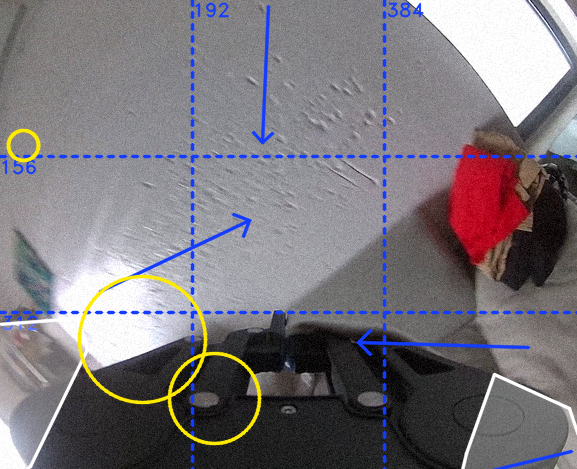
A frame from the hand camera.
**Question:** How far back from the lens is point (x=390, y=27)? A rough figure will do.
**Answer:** Roughly 49 centimeters.

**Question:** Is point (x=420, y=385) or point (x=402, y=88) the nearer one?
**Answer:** The nearer one is point (x=420, y=385).

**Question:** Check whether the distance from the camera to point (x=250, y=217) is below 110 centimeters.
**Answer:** Yes

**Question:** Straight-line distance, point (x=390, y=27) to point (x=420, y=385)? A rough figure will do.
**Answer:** Best guess: 69 centimeters.

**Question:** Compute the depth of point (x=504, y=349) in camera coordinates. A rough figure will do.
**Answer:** 37 centimeters from the camera.

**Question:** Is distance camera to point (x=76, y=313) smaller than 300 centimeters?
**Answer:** Yes

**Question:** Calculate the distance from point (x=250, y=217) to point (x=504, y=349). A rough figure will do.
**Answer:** They're about 66 centimeters apart.

